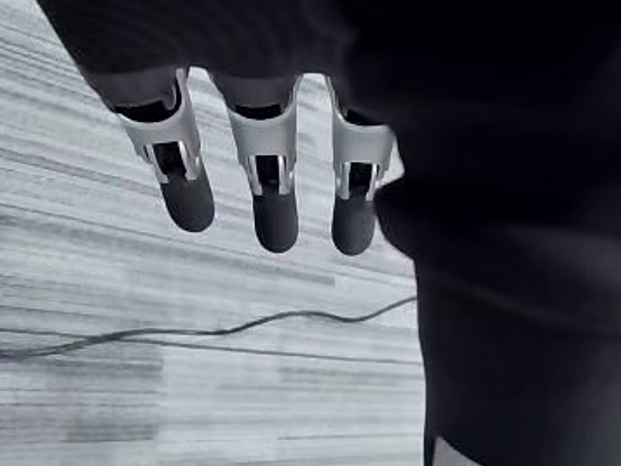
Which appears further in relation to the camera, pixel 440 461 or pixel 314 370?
pixel 314 370

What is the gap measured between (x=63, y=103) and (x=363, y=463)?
1.834ft

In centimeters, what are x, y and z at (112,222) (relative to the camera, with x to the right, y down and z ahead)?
(-20.4, -0.7, 58.8)

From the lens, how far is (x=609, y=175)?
0.054 m

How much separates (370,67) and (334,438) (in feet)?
2.256

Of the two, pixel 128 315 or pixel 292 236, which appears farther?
pixel 128 315

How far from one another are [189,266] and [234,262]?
5.7 cm

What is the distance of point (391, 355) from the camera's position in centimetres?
76.2

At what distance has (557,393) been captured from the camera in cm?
6.3

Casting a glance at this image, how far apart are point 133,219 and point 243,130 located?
1.596 ft

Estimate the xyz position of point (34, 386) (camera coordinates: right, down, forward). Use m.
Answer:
(-0.260, 0.147, 0.517)

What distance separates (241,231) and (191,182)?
0.515 meters

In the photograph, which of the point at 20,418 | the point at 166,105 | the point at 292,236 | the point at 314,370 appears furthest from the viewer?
the point at 314,370

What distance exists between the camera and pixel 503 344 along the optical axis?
6.5cm

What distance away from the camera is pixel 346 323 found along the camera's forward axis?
2.406 feet

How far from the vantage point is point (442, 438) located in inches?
3.10

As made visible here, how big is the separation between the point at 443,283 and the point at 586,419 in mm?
26

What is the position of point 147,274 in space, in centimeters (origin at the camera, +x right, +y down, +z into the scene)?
(-17.5, 4.8, 59.7)

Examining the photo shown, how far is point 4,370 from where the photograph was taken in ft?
1.667

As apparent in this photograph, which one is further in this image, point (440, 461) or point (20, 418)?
point (20, 418)

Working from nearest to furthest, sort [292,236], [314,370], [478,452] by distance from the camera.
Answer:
[478,452] < [292,236] < [314,370]

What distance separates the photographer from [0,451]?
0.492 meters

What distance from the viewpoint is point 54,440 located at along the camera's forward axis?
51.5 centimetres
